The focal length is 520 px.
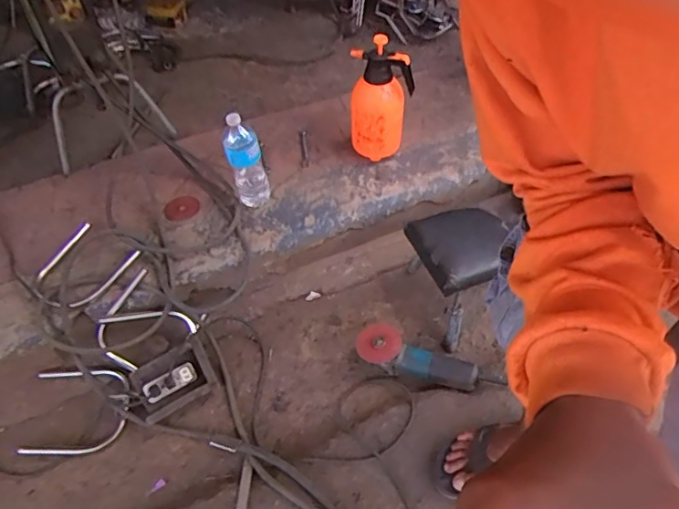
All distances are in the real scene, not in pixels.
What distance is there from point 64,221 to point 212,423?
633mm

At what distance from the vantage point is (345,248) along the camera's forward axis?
1.32 meters

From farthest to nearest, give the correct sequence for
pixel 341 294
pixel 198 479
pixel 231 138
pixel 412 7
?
pixel 412 7 > pixel 341 294 > pixel 231 138 > pixel 198 479

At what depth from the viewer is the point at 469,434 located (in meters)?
0.98

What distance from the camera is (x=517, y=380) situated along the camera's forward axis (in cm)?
30.1

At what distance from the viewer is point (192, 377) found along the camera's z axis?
112.6cm

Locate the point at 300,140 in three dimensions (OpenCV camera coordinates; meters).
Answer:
(-0.106, -0.318, 1.456)

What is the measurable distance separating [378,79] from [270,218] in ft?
1.38

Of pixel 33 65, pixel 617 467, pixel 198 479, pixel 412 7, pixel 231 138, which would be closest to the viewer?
pixel 617 467

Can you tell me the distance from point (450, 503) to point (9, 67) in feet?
6.45

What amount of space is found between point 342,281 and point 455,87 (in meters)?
0.72

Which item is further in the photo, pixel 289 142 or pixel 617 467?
pixel 289 142

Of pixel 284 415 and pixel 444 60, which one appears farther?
pixel 444 60

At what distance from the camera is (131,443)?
1099 millimetres

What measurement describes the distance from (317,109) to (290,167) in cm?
26.8

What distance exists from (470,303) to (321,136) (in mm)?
612

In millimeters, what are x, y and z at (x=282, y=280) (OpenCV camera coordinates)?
(-139, 63, 1291)

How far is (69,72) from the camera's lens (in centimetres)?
123.1

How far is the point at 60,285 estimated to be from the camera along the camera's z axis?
115.9 centimetres

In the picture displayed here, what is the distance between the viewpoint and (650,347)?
10.03 inches

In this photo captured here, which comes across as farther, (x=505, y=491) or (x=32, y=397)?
(x=32, y=397)

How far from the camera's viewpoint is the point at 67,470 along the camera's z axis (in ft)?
3.50

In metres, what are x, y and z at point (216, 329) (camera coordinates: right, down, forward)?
(-0.279, 0.171, 1.206)
